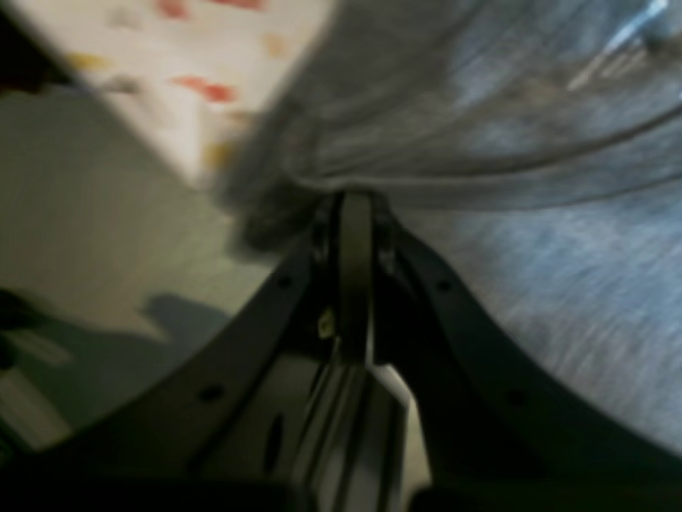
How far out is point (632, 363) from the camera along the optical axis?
0.476 feet

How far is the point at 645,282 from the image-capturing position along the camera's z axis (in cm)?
13.5

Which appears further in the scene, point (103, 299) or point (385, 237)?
point (103, 299)

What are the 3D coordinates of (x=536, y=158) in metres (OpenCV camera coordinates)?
(0.067, -0.033, 0.130)

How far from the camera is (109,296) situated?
198 mm

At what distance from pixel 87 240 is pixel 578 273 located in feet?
0.70

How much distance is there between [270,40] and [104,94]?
0.06 m

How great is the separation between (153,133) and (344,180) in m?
0.07

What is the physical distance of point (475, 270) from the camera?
0.15m

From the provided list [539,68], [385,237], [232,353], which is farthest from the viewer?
[539,68]

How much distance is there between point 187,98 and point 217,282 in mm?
78

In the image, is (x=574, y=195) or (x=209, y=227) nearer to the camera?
(x=574, y=195)

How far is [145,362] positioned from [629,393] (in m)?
0.22

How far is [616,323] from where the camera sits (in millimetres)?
142

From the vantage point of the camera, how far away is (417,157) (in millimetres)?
136

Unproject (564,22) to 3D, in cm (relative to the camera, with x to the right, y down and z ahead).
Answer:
(6.9, -7.2, 11.6)

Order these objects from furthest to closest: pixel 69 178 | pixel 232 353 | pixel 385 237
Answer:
pixel 69 178, pixel 385 237, pixel 232 353

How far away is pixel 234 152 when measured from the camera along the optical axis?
6.17 inches

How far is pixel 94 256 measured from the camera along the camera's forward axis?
19.1 cm

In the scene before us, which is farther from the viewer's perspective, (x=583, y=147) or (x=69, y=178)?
(x=69, y=178)

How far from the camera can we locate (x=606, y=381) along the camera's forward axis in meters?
0.15

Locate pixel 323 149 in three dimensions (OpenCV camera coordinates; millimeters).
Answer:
(-6, -38, 141)

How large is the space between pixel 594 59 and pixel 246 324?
0.433ft
